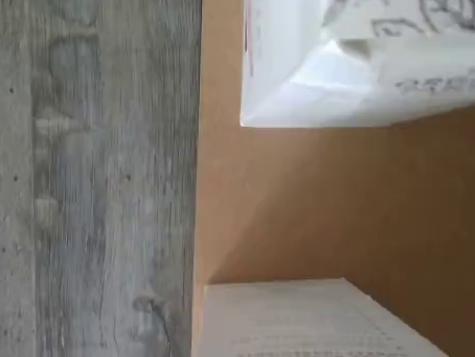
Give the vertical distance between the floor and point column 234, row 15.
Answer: 0.072 meters
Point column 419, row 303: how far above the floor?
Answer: 0.079 meters
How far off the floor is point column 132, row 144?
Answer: 0.000 meters
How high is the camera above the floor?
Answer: 0.365 meters
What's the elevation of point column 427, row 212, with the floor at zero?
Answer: 0.079 meters
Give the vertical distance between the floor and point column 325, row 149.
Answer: 0.075 meters
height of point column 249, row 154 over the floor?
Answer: 0.072 meters
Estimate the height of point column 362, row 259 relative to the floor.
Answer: 0.077 meters
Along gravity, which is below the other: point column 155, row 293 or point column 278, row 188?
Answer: point column 155, row 293
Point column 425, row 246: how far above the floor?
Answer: 0.079 meters
